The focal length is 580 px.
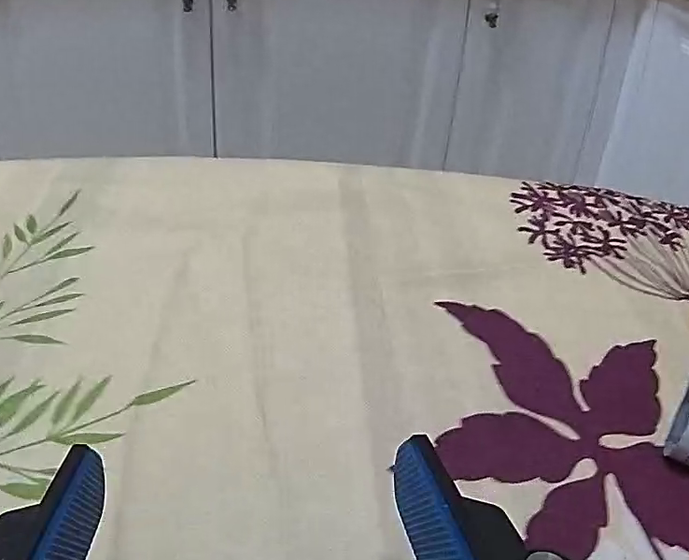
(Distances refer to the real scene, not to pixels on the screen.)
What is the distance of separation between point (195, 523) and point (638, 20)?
1141 millimetres

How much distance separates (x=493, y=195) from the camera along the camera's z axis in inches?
11.85

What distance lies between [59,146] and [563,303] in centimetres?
98.3

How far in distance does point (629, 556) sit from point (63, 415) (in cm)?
18.5

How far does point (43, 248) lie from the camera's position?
232mm

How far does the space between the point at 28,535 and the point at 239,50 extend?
3.097 feet

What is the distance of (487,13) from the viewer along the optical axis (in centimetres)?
91.0

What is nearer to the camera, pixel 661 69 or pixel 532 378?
pixel 532 378

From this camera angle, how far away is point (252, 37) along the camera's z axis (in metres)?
0.896

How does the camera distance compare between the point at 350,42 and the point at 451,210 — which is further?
the point at 350,42

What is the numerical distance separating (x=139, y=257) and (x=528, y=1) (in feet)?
3.048

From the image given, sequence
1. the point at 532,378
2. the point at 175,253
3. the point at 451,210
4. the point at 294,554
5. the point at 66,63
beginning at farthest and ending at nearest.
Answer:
1. the point at 66,63
2. the point at 451,210
3. the point at 175,253
4. the point at 532,378
5. the point at 294,554

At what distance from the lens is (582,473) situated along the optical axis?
16.8 centimetres

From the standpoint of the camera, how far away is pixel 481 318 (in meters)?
0.223

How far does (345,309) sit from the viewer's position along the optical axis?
0.716 ft

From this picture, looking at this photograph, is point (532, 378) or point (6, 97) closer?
point (532, 378)

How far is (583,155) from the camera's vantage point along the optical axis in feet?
3.640

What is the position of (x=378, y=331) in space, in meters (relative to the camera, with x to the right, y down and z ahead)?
(0.013, 0.019, 0.211)

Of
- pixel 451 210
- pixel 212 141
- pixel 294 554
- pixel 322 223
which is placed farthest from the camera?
pixel 212 141

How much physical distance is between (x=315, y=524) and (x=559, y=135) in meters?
1.097

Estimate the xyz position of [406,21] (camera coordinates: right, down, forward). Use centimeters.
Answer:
(11.9, -44.1, 91.1)

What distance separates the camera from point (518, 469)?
0.168 metres

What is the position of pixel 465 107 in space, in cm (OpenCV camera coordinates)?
(23.4, -32.0, 102.9)
